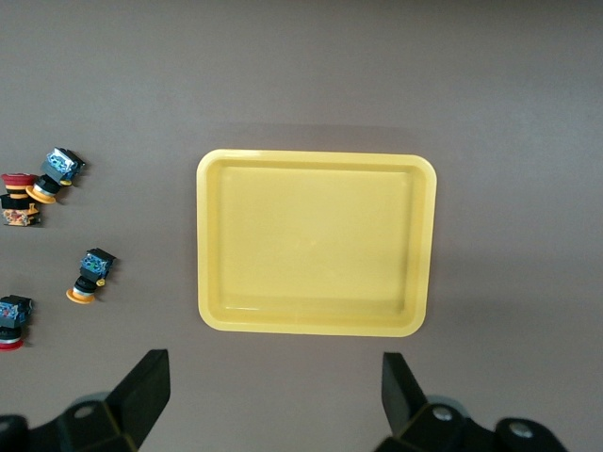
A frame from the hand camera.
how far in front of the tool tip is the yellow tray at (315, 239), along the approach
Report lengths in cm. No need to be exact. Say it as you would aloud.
thirty-nine centimetres
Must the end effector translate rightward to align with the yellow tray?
yep
